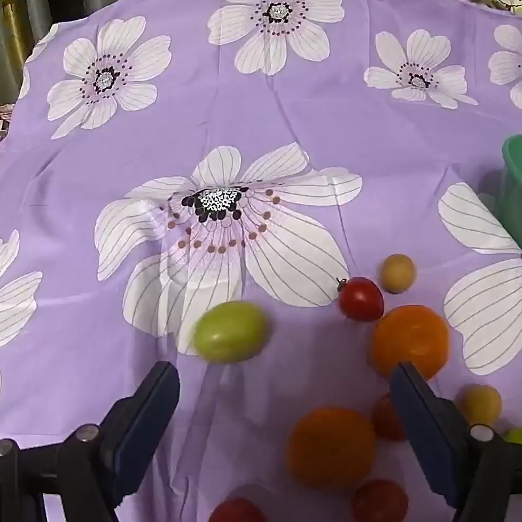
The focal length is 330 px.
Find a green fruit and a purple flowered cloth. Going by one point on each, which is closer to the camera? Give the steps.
Green fruit: at (231, 332), depth ≈ 18.3 cm
Purple flowered cloth: at (287, 108), depth ≈ 42.4 cm
Comparison: 18.3 < 42.4
Closer to the camera: green fruit
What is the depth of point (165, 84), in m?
0.463
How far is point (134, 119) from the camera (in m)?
0.426
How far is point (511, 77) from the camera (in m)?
0.500
